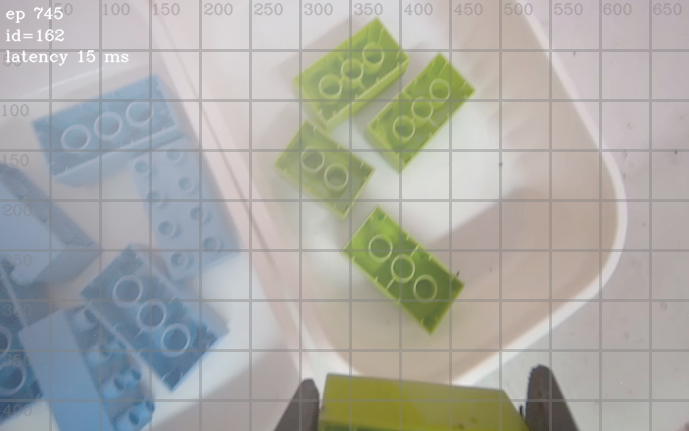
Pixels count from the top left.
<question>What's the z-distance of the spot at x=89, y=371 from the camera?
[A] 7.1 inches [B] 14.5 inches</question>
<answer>[A] 7.1 inches</answer>
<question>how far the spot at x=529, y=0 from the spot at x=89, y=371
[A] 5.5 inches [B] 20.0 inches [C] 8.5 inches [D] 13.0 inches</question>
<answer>[D] 13.0 inches</answer>
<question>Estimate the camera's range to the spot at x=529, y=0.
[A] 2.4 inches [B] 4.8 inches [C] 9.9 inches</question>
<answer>[C] 9.9 inches</answer>
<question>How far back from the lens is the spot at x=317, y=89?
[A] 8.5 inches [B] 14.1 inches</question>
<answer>[A] 8.5 inches</answer>
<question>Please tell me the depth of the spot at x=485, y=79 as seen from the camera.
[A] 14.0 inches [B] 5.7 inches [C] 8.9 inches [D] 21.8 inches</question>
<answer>[C] 8.9 inches</answer>
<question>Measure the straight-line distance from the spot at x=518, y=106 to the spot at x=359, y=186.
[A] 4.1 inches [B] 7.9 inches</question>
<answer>[A] 4.1 inches</answer>
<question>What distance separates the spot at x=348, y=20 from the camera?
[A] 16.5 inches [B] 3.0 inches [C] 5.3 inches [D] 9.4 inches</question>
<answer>[D] 9.4 inches</answer>
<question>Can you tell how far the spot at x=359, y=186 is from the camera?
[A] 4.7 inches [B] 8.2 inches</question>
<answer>[B] 8.2 inches</answer>
